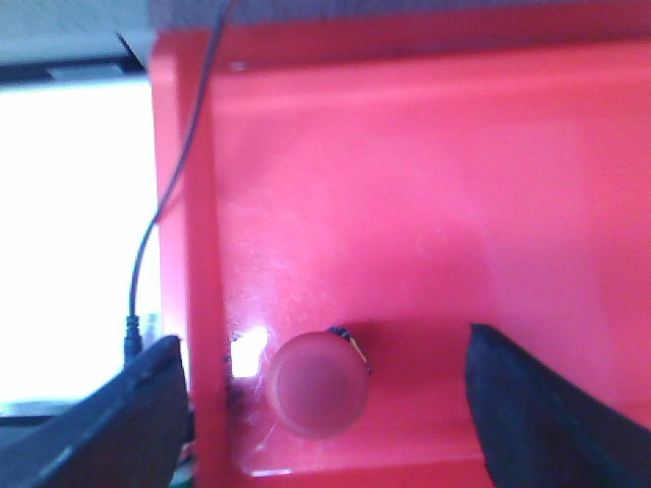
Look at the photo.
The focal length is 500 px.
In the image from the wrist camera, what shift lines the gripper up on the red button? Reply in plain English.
About 0.4cm to the left and 4.5cm down.

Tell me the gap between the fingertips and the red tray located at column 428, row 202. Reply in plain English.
approx 17.0cm

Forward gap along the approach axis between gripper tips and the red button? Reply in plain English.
About 5.3cm, forward only.

